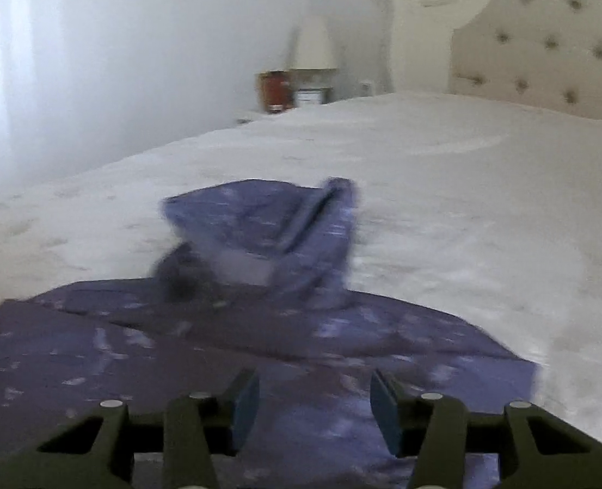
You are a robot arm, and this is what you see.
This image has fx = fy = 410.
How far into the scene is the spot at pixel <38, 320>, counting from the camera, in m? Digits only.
0.319
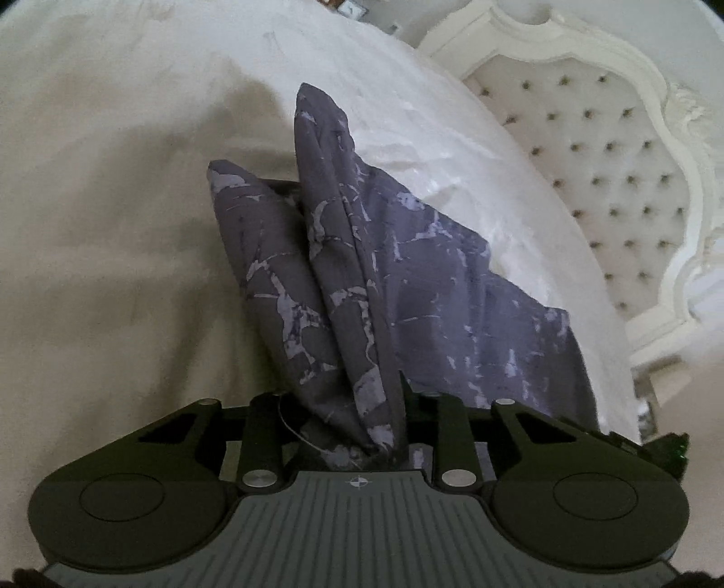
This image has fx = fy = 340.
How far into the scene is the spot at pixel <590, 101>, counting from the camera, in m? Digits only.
0.870
